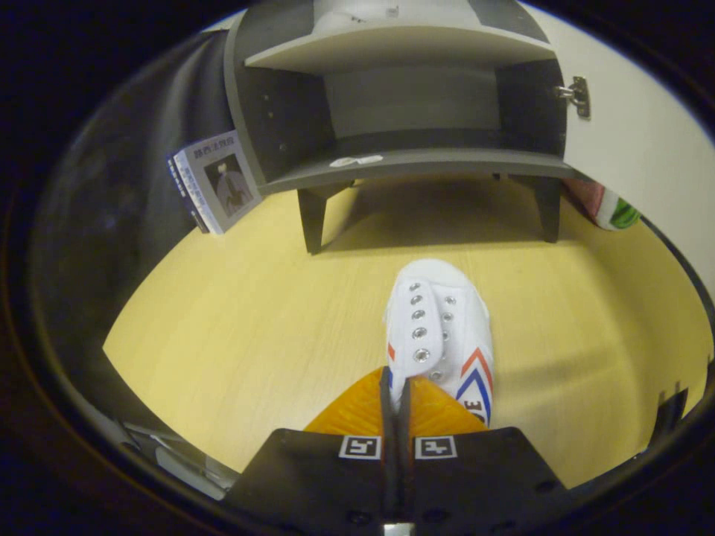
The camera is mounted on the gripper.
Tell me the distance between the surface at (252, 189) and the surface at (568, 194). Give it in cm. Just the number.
72.4
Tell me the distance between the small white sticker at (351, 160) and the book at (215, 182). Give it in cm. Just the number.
37.5
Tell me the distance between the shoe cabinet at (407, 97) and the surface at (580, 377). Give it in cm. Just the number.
57.0
